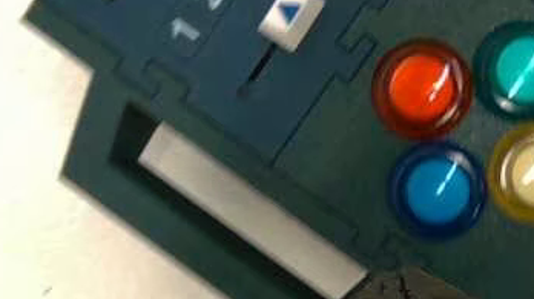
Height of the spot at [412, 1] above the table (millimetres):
88
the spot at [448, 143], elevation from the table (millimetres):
89
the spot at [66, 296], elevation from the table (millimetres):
0
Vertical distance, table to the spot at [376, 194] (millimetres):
88
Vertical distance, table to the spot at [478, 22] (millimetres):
88
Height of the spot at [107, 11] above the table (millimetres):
88
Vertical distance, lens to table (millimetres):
310
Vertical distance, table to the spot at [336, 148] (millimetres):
88
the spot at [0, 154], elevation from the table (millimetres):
0
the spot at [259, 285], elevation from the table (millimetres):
87
